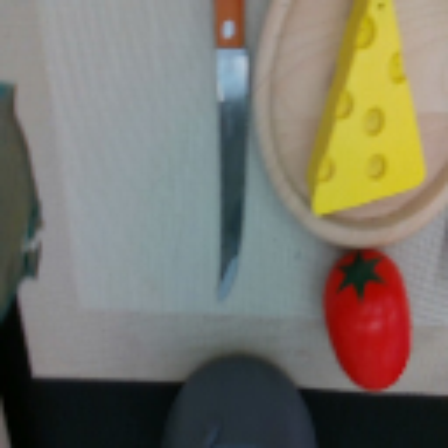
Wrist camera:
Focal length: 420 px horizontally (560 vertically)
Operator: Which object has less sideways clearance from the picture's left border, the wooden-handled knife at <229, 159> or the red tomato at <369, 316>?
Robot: the wooden-handled knife
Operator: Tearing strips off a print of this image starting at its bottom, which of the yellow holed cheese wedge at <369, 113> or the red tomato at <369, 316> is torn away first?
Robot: the red tomato
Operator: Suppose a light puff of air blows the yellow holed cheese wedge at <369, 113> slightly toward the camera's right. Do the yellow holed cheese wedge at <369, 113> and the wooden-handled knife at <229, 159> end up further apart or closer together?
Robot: further apart
